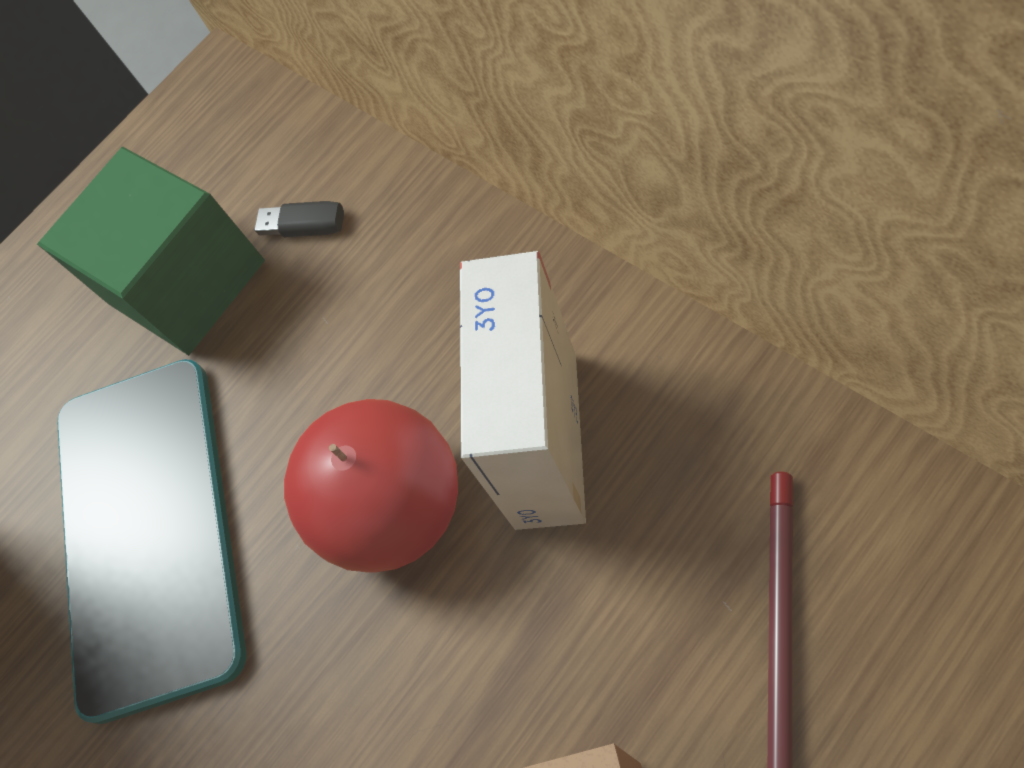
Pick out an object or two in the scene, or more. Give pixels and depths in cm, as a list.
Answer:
- block [154, 249]: 39.8 cm
- box [520, 392]: 30.9 cm

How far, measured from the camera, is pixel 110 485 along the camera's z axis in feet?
1.353

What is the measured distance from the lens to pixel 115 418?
426 millimetres

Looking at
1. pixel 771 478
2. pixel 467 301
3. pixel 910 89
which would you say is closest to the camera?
pixel 910 89

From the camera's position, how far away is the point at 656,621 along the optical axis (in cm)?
35.1

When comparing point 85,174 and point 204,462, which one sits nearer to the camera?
point 204,462

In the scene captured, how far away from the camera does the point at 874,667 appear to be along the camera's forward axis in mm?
330

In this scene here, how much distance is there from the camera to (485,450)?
30.4 centimetres

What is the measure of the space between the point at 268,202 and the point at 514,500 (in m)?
0.210

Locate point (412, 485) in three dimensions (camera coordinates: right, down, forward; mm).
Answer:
(-34, 34, 339)

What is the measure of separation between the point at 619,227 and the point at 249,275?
0.558 ft

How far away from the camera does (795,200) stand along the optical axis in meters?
0.293

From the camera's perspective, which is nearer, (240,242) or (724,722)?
(724,722)

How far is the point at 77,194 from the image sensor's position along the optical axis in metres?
0.496

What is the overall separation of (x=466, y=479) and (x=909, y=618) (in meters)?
0.166

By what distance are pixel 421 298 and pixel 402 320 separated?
13 mm

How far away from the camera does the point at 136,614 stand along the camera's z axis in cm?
38.6

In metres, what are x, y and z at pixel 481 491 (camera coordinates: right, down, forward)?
(-0.012, 0.041, 0.385)
